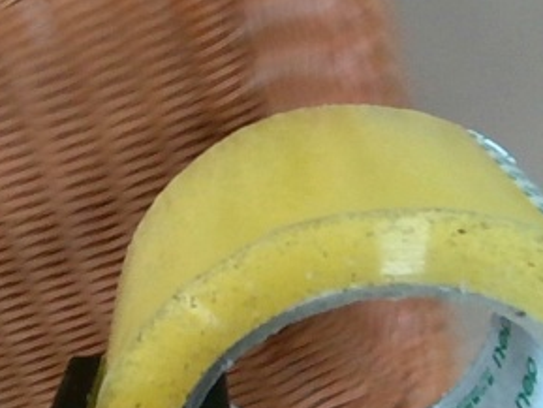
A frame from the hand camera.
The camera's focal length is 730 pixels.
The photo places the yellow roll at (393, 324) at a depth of 29 cm.
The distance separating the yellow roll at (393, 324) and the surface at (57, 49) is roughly 16 cm.
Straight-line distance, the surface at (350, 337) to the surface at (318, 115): 18 cm.
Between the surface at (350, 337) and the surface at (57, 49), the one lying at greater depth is the surface at (350, 337).
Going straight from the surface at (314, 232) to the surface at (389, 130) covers 4 cm.
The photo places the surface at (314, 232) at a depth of 11 cm.
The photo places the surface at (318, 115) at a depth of 15 cm.
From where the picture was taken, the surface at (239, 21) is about 27 cm away.
